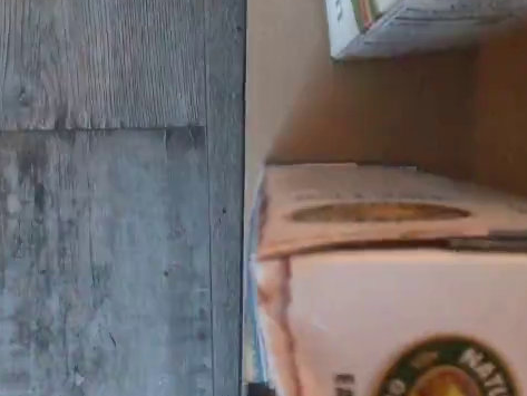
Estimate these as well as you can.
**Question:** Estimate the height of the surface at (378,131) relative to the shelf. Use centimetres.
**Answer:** 0.0

